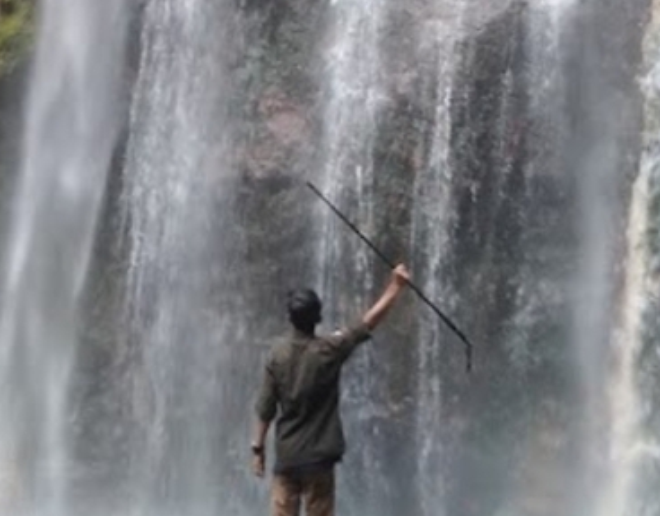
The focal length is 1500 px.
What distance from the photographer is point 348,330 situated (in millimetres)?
7182

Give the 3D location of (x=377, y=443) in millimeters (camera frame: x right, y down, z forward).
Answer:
(448, 1750, 14037)

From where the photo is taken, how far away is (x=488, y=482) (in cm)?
1372

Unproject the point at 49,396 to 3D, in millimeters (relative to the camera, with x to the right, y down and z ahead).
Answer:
(-2951, 1462, 15691)

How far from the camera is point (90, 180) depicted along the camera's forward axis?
1636 cm

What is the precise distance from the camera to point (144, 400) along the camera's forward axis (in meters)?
15.2

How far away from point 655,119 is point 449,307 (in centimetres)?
258

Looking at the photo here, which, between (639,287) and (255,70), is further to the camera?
(255,70)

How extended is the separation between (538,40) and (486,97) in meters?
0.81

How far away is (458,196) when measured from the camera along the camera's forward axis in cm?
1439

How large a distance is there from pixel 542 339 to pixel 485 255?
38.4 inches

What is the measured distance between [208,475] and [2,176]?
14.4 feet

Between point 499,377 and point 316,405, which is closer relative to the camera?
point 316,405

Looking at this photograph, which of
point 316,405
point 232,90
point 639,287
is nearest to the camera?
point 316,405

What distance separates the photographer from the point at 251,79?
15860 mm

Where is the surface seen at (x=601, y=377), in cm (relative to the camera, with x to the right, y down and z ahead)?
(247, 108, 1354)

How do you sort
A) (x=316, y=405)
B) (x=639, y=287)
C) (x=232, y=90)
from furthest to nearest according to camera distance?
(x=232, y=90)
(x=639, y=287)
(x=316, y=405)

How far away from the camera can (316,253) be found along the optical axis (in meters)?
14.7

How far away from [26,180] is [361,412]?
502 centimetres

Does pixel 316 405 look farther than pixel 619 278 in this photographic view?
No

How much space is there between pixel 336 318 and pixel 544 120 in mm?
2775

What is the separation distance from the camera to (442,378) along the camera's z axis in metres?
14.0

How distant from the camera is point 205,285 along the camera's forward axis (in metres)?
15.2
